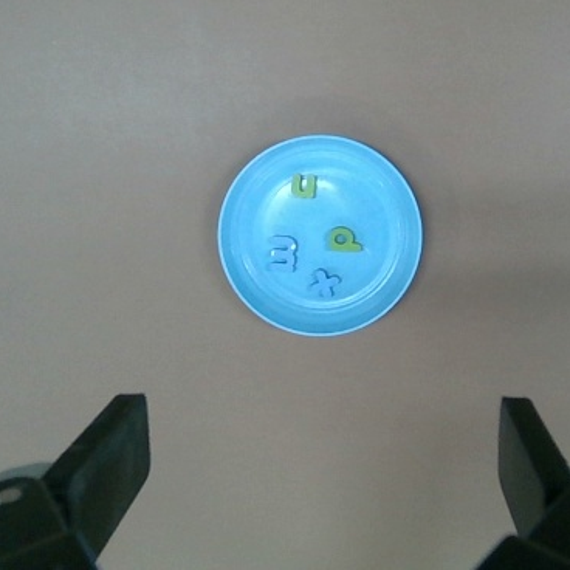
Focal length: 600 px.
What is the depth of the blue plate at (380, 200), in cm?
59.1
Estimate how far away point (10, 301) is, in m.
0.615
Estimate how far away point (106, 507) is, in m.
0.129
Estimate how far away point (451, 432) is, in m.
0.639
